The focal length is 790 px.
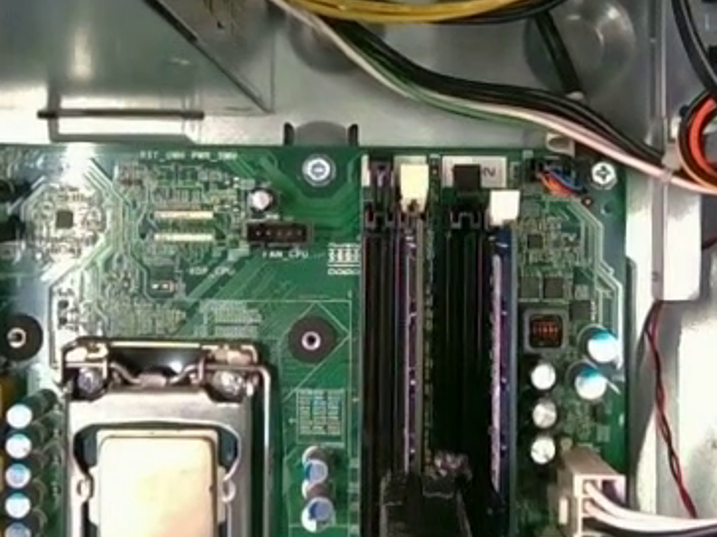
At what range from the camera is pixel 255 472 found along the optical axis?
0.658 feet

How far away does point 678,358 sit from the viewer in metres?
0.214

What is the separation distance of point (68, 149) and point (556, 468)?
14.5cm

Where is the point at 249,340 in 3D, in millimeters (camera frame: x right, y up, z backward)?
(-27, -18, -201)

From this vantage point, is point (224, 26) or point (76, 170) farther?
point (76, 170)

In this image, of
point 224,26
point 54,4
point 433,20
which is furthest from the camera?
point 433,20

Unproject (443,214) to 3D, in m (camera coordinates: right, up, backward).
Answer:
(0.021, 0.014, -0.192)

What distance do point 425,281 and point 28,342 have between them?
4.02 inches

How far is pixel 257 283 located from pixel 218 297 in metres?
0.011

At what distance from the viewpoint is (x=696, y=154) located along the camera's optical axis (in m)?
0.175

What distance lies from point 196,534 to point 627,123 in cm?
15.2

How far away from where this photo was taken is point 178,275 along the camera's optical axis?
7.93 inches

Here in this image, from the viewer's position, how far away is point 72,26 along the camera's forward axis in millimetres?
107

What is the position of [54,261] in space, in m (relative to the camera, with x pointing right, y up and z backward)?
(-0.078, 0.002, -0.202)

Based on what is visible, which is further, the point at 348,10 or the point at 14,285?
the point at 14,285

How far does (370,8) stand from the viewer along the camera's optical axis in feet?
0.575

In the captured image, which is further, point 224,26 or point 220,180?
point 220,180

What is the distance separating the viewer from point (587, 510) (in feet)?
0.587

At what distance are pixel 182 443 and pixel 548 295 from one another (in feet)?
0.322

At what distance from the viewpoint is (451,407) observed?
0.195 m

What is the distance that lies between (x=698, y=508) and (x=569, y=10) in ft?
0.459

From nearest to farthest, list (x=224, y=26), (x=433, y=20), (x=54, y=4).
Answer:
(x=54, y=4), (x=224, y=26), (x=433, y=20)

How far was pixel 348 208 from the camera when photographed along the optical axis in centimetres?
19.9
